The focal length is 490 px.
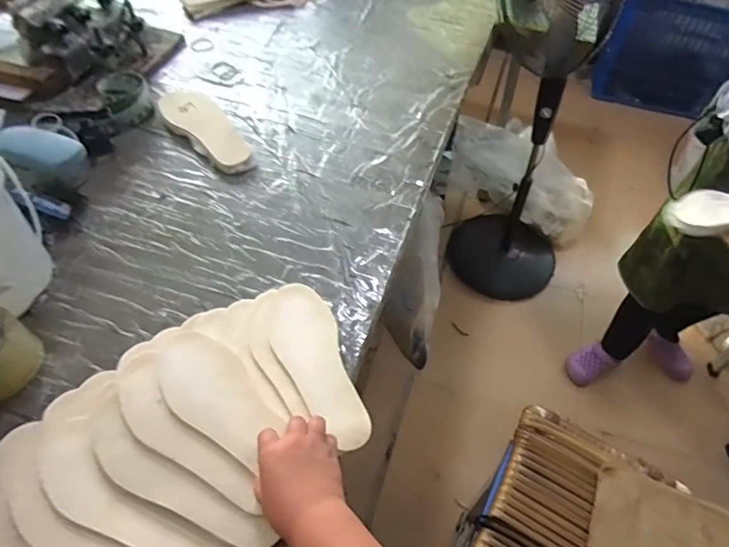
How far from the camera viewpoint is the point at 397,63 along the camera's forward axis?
3.672 feet

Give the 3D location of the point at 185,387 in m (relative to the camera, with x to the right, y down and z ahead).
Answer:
(-0.208, 0.134, 0.600)

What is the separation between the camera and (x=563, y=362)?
1.512 m

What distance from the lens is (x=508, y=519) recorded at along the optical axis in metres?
0.714

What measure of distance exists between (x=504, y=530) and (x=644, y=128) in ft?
7.477

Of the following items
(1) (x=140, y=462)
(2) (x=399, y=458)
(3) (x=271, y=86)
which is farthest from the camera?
(2) (x=399, y=458)

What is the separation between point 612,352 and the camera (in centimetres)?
142.9

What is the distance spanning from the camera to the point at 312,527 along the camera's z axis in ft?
1.355

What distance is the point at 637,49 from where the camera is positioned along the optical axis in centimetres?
214.1

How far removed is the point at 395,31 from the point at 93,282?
879 mm

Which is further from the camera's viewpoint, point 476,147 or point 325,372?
point 476,147

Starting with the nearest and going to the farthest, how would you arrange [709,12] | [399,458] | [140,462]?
1. [140,462]
2. [399,458]
3. [709,12]

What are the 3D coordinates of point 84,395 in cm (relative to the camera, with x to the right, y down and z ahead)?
(-33.2, 14.7, 62.6)

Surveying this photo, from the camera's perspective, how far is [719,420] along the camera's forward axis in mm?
1358

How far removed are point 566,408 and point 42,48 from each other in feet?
4.971

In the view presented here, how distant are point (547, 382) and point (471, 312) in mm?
343

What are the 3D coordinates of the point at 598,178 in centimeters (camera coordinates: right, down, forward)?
(128.6, -52.1, 253.2)

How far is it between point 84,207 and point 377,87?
0.603 m

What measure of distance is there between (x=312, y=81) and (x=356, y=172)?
30.0 cm

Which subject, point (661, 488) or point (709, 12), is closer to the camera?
point (661, 488)

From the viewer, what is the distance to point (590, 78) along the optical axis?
7.723ft

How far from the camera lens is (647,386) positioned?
144.2 cm
